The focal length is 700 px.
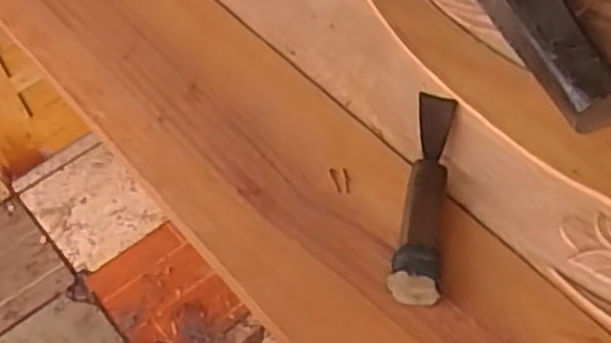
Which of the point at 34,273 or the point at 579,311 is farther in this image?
the point at 34,273

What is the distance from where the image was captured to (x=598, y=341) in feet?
1.694

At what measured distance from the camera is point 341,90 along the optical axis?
26.12 inches

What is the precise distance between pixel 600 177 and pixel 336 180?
0.228 meters

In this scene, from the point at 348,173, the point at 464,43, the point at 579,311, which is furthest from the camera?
the point at 464,43

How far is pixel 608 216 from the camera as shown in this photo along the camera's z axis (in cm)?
57.6

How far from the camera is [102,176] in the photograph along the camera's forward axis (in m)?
1.665

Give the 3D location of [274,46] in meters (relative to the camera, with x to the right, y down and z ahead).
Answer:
(-0.031, -0.124, 0.693)

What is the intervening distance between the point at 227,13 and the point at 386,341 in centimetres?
38.1

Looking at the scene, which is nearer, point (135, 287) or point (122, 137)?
point (122, 137)

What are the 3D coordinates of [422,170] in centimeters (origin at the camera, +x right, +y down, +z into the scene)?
(9.7, 0.0, 58.0)

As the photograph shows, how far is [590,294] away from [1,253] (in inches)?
52.94

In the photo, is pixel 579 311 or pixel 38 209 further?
pixel 38 209

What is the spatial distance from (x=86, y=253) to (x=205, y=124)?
3.432ft

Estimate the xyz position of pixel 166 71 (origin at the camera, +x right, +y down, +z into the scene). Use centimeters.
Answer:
(-13.3, -9.6, 67.0)

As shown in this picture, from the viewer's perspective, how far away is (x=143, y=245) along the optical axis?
1.584 m

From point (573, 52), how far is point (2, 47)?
1.176 m

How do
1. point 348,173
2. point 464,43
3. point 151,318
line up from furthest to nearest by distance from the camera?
point 151,318
point 464,43
point 348,173

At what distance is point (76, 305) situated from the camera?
1.489 meters

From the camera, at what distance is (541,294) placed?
542mm

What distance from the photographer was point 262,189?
1.948 ft

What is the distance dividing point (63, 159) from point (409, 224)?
129.9 centimetres

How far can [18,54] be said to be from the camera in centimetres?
143.9
